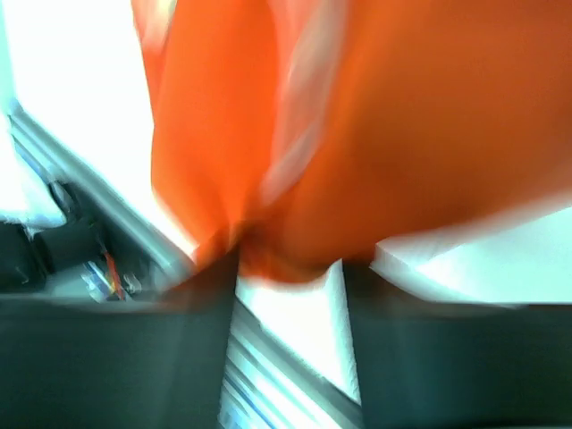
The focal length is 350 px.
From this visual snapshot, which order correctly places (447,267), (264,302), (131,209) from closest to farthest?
(447,267) → (264,302) → (131,209)

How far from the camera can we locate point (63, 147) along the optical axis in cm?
47.0

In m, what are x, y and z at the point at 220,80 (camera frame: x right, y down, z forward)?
(-0.030, -0.058, 0.143)

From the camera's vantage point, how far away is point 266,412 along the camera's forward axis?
0.967 ft

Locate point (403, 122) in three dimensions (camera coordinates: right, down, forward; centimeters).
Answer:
(4.2, -3.4, 12.3)

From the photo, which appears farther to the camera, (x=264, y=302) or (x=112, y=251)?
(x=112, y=251)

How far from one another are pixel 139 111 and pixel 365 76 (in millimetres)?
279

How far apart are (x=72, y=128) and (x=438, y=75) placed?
0.479 metres

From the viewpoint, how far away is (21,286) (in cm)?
32.0

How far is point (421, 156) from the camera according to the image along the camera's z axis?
126 millimetres

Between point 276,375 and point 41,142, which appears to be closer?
point 276,375

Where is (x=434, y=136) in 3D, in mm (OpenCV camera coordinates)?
(54, -29, 123)

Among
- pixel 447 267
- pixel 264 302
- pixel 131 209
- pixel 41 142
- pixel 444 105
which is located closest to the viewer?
pixel 444 105

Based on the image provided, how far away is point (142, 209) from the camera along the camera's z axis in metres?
0.362

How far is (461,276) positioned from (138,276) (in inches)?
13.59

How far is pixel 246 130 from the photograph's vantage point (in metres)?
0.141

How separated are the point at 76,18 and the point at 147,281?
320mm

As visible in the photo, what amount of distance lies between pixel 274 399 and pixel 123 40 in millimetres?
368

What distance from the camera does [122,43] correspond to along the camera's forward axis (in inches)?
12.84

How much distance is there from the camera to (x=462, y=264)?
169 millimetres

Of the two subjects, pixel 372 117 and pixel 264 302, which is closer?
pixel 372 117

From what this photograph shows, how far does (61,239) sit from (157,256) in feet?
0.397

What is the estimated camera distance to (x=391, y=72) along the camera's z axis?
121 millimetres
